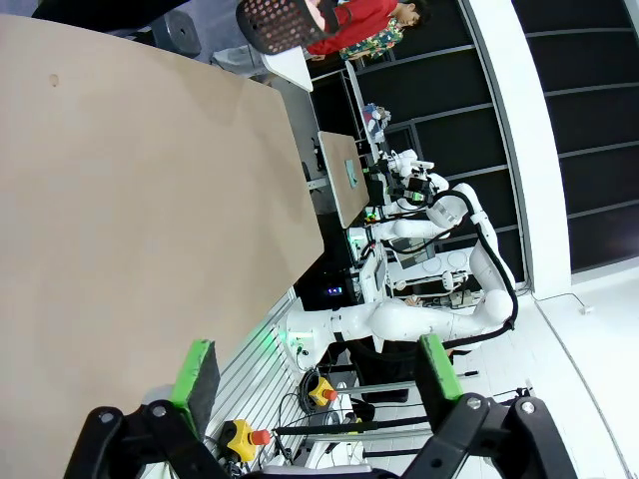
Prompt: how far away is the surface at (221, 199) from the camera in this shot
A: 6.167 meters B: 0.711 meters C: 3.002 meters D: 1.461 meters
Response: B: 0.711 meters

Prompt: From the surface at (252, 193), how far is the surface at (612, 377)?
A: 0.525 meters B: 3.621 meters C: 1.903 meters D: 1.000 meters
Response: B: 3.621 meters

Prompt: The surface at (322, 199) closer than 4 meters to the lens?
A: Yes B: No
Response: A: Yes

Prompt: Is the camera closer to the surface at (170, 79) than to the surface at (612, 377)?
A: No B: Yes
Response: B: Yes

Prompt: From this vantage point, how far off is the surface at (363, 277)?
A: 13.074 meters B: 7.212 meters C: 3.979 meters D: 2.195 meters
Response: D: 2.195 meters

